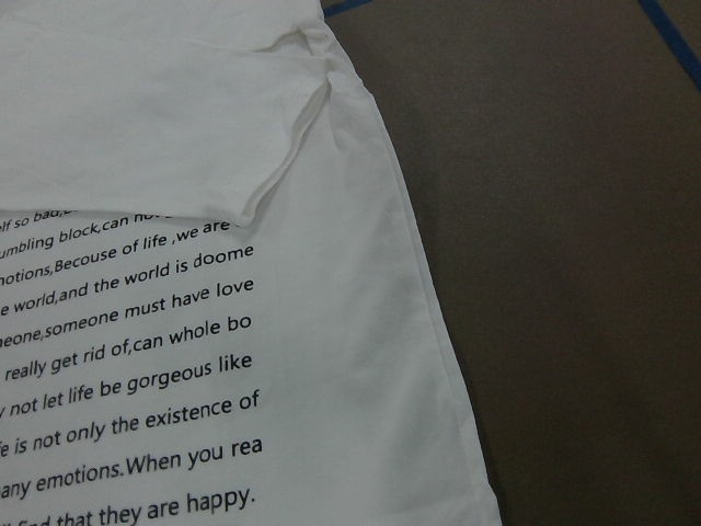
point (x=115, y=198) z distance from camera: 35 centimeters
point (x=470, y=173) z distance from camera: 30 centimeters
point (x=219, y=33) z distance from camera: 39 centimeters
